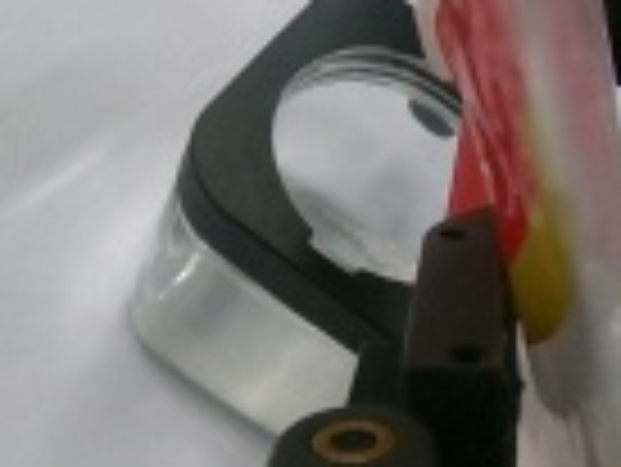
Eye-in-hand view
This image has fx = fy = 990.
Depth-wise, the spot at pixel (65, 283) exceeds the spot at pixel (364, 446) by 185 mm.
Measured from the camera, the spot at pixel (120, 374) is 256 mm away.
Of the spot at pixel (15, 6) and the spot at pixel (265, 306), the one sitting further away is the spot at pixel (15, 6).
